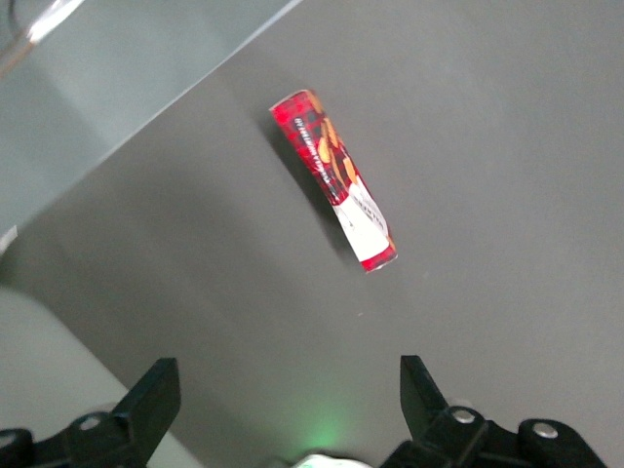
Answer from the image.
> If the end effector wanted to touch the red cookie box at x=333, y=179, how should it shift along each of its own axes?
right by 34 millimeters / up by 74 millimeters / forward by 248 millimeters
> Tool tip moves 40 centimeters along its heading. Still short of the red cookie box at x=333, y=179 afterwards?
no
